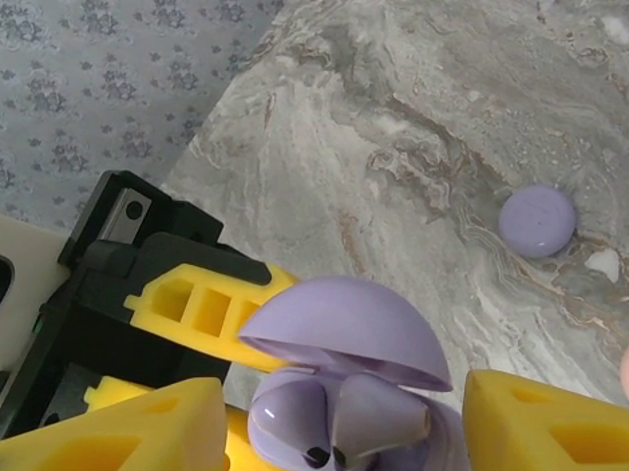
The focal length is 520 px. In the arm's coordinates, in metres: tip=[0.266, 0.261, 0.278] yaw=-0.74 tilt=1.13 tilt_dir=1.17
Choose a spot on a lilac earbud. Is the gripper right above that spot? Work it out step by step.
Lilac earbud: pixel (379, 416)
Spot straight below the gripper: (345, 397)
Gap right in the image ≈ 0.005 m
Gap up in the image ≈ -0.004 m
Image right, in the arm's axes = (cos(yaw), sin(yaw)) = (cos(-0.74), sin(-0.74)) = (0.738, -0.674)
Image up, in the arm's axes = (-sin(yaw), cos(yaw)) = (0.674, 0.738)
Move = gap right × image right + gap up × image up = 0.005 × (0.738, -0.674) + (-0.004) × (0.674, 0.738) = (0.001, -0.006) m
New position = tip + move = (0.266, 0.261) + (0.001, -0.006) = (0.267, 0.255) m
Length of the move = √(0.001² + (-0.006)²) = 0.006 m
Lined up (within 0.02 m)? 0.006 < 0.02, so yes
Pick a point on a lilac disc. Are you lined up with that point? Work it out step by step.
Lilac disc: pixel (537, 218)
Spot straight below the gripper: (345, 397)
Gap right in the image ≈ -0.010 m (as if seen from straight overhead; perspective puts the point's pixel right of the landing spot)
Gap up in the image ≈ 0.152 m
Image right, in the arm's axes = (cos(yaw), sin(yaw)) = (cos(-0.74), sin(-0.74)) = (0.738, -0.674)
Image up, in the arm's axes = (-sin(yaw), cos(yaw)) = (0.674, 0.738)
Move = gap right × image right + gap up × image up = -0.010 × (0.738, -0.674) + 0.152 × (0.674, 0.738) = (0.095, 0.119) m
New position = tip + move = (0.266, 0.261) + (0.095, 0.119) = (0.361, 0.380) m
Length of the move = √(0.095² + 0.119²) = 0.152 m
Lined up (within 0.02 m)? 0.152 ≥ 0.02, so no
